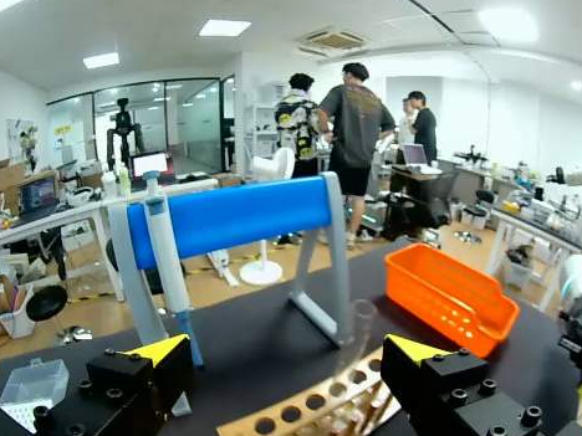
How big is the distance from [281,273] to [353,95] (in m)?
1.547

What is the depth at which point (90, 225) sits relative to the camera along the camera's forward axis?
104.27 inches

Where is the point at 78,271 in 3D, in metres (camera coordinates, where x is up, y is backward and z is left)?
(-0.391, -1.617, 1.737)

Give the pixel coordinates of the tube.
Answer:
(360, 333)

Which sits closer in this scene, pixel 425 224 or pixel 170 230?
pixel 170 230

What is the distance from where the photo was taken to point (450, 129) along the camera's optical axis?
14.437ft

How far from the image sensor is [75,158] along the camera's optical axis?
403.9cm

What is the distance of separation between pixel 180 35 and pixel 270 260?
11.444 feet

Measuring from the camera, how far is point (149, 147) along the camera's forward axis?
496.2 centimetres

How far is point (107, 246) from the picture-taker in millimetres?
1120

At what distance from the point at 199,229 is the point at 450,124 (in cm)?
559.5

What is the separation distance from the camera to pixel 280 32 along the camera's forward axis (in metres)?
3.279

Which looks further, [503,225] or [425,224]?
[425,224]

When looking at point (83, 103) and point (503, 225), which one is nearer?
point (503, 225)

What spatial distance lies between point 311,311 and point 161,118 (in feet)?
18.932

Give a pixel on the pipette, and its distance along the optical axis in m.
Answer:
(163, 256), 0.234 m

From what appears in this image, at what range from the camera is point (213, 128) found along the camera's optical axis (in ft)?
18.386

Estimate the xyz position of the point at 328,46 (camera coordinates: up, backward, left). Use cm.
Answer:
(294.1, -378.1, -65.0)

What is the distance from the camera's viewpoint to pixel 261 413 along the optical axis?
0.693 ft

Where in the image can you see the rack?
(304,430)

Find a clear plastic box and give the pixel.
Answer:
(34, 389)
